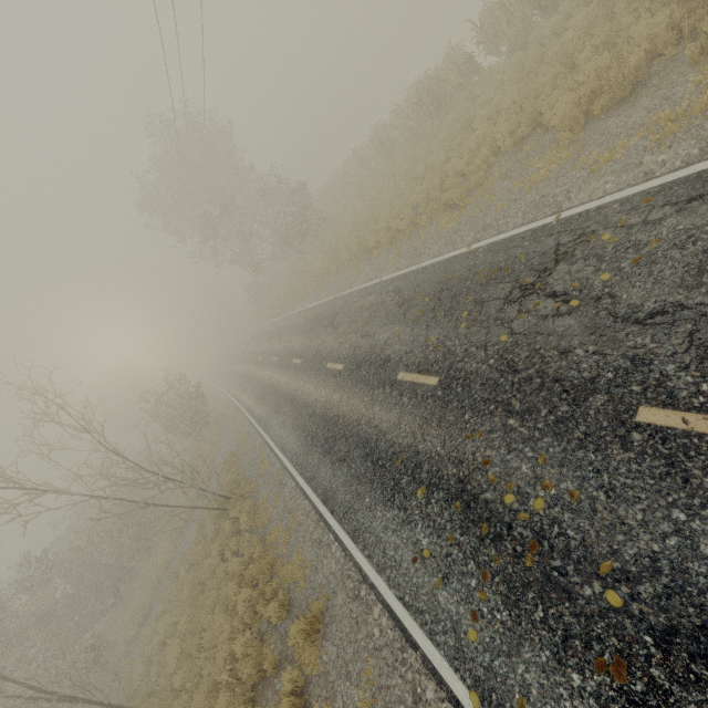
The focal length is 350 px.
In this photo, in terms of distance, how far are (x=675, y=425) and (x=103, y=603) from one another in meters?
33.4

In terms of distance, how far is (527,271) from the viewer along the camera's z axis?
6492mm

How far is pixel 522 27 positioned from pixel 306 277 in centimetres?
1672

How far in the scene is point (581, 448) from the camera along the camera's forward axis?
414 cm

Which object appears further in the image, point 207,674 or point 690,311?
point 207,674

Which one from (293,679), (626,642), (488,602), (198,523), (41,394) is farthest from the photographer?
(198,523)

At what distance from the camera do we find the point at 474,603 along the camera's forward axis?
4.38 meters

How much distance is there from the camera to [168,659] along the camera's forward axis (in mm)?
11117

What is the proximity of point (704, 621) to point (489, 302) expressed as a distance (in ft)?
17.0

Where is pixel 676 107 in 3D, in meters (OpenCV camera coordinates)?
(5.13, -3.91, 5.63)

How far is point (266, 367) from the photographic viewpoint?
73.0 feet

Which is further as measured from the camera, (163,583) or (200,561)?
(163,583)

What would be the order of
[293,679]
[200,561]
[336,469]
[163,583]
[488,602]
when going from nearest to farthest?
[488,602]
[293,679]
[336,469]
[200,561]
[163,583]

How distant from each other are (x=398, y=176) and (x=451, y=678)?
19210 mm

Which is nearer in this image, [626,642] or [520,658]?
[626,642]

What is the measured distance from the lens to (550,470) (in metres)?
4.32

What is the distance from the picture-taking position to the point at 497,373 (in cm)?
581

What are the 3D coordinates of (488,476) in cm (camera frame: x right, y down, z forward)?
(191, 173, 502)

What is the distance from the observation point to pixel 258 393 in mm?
20719

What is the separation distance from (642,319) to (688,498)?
211 centimetres

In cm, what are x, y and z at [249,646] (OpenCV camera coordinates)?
(-251, 701, 848)

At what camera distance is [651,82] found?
6555 mm
